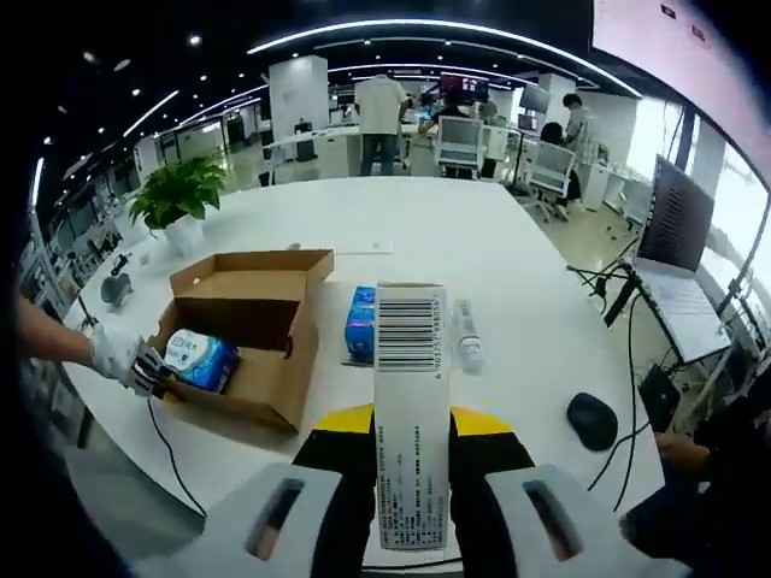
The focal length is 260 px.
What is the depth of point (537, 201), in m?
2.700
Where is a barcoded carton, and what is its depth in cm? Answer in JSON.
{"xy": [411, 310], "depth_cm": 9.9}
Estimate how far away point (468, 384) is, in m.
0.327
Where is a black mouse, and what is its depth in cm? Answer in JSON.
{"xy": [593, 420], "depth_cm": 24.8}
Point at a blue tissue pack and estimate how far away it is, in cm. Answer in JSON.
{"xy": [359, 325], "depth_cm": 33.1}
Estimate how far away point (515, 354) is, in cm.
36.1
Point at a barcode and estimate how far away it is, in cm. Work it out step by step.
Position in the image: (407, 346)
Endpoints: (407, 299), (407, 371)
Size in the image = 371 - 299 = 72 px
True size ~ 2.8 cm
Distance = focal length * true size / size in the image = 260 * 2.8 / 72 = 10.1 cm
